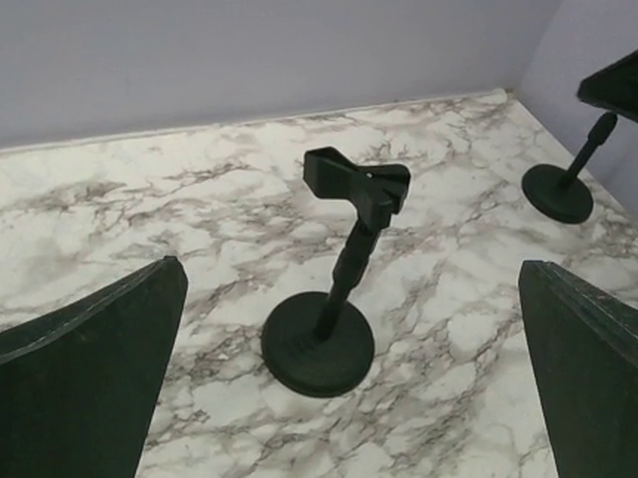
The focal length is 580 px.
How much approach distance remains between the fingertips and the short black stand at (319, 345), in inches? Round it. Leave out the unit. 6
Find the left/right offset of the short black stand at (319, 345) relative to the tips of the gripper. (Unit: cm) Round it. left: 5
